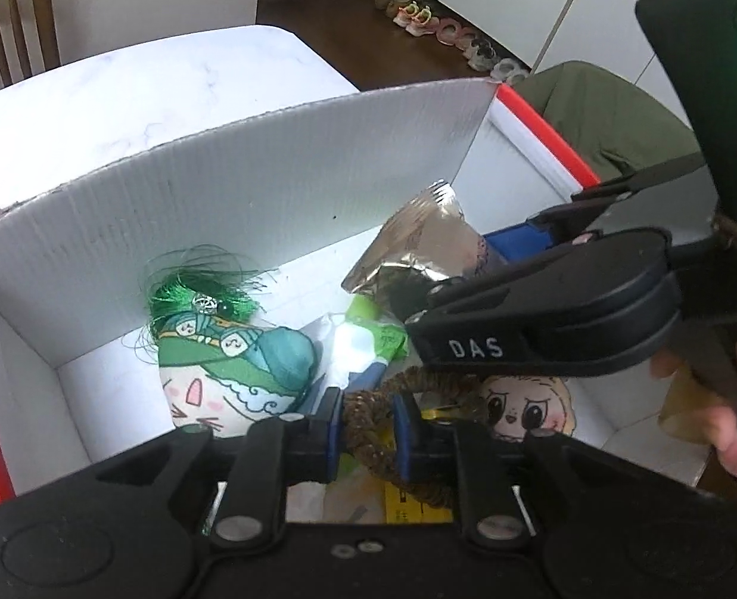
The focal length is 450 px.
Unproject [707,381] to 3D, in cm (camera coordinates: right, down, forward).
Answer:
(11.1, 2.7, 11.2)

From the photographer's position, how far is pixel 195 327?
18.8cm

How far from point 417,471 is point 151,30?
1.223 metres

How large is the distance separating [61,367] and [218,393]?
0.345 feet

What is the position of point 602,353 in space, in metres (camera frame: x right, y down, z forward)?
(0.052, 0.012, 0.089)

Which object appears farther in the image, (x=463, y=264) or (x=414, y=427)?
(x=463, y=264)

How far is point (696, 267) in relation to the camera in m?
0.077

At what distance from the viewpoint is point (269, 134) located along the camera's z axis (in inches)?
6.79

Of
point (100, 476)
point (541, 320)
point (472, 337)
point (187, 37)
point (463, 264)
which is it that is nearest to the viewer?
point (100, 476)

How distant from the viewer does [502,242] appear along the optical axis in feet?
0.693

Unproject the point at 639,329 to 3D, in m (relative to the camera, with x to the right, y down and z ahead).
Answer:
(0.058, 0.006, 0.083)

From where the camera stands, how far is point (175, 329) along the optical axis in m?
0.190

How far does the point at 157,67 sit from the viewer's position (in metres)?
0.333

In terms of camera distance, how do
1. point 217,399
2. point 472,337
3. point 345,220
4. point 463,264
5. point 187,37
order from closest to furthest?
point 472,337, point 217,399, point 463,264, point 345,220, point 187,37

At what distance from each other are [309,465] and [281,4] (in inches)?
95.22

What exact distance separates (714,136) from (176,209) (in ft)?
0.608

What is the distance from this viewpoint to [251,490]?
0.071 m

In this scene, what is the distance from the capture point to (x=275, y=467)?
0.079 metres

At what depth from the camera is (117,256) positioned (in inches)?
6.68

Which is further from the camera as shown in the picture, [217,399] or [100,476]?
[217,399]

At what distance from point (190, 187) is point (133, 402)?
0.369 feet

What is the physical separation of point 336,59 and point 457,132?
5.701 ft

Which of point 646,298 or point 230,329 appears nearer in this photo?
point 646,298
